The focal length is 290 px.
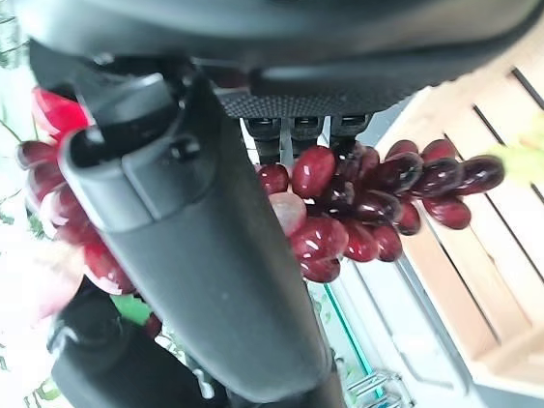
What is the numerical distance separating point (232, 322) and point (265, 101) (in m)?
0.056

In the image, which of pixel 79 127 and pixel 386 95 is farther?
pixel 79 127

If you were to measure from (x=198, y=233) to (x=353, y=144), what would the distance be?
99mm

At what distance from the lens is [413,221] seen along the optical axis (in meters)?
0.145

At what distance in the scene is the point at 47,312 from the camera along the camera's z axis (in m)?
0.141

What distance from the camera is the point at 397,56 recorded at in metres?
0.051

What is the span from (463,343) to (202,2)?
1.685ft

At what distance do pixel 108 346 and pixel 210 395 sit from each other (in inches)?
2.35

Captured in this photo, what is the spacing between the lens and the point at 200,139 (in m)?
0.054

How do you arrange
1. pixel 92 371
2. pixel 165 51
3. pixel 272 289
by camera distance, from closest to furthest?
pixel 165 51, pixel 272 289, pixel 92 371

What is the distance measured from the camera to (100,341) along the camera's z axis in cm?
13.9

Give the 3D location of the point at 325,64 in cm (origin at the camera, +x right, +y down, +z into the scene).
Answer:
(1.0, -2.5, 5.2)

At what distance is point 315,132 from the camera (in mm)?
132

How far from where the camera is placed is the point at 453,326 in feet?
1.377

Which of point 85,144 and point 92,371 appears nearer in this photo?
point 85,144

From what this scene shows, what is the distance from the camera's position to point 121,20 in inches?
1.66

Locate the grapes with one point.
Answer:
(366,205)

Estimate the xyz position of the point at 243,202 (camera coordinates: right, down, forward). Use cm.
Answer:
(-0.6, 0.0, 6.2)
